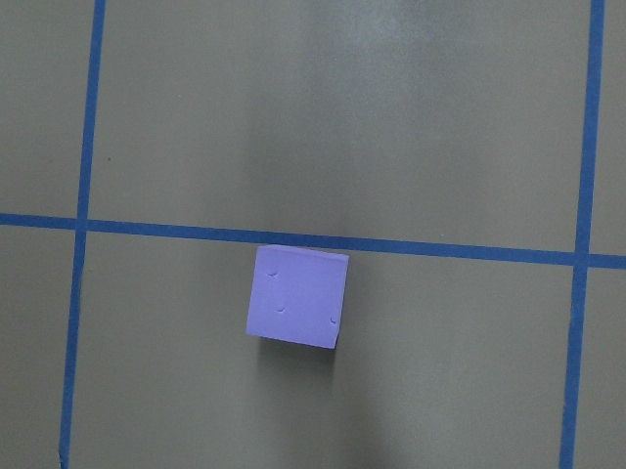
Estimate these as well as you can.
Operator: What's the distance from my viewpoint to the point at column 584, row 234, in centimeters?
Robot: about 34.2 centimeters
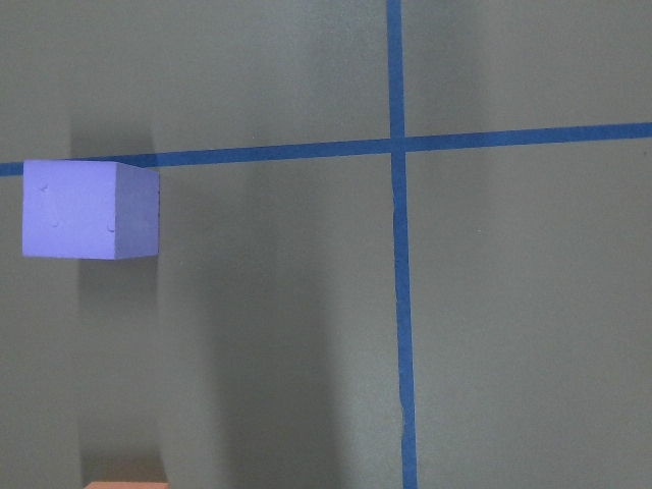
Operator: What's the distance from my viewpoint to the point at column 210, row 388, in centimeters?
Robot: about 34.6 centimeters
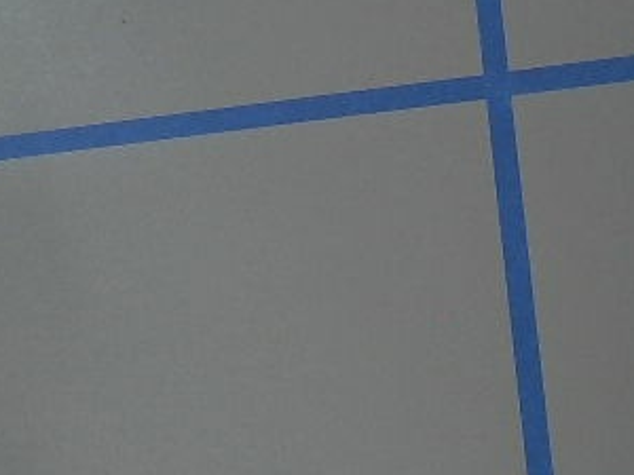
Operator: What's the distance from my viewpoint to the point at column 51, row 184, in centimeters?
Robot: about 42.0 centimeters
